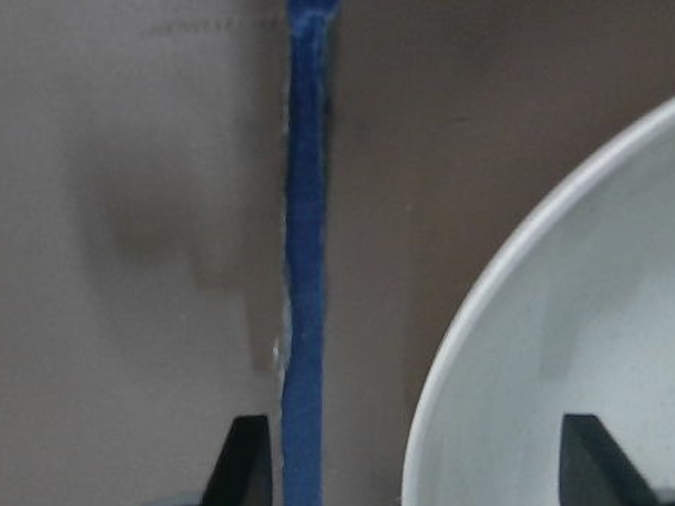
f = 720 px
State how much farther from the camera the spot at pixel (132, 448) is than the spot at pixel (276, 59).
3.7 cm
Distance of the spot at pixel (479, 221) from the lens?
15.9 cm
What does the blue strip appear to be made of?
The blue strip appears to be made of adhesive tape.
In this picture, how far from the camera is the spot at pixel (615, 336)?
17.2 cm
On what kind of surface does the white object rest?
A flat, greyish-brown surface
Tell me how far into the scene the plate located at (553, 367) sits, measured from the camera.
17.3 cm
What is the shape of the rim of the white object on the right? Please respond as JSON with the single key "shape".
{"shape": "curved"}
